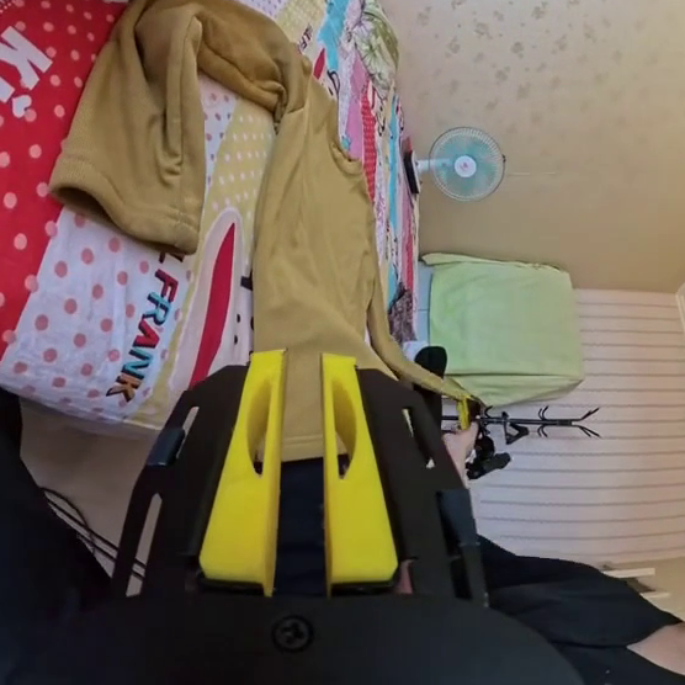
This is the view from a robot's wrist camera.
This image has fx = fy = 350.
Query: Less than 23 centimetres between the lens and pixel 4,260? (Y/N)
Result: Y
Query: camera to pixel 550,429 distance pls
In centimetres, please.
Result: around 225.3 centimetres
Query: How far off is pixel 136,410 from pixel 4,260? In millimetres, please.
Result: around 148 millimetres
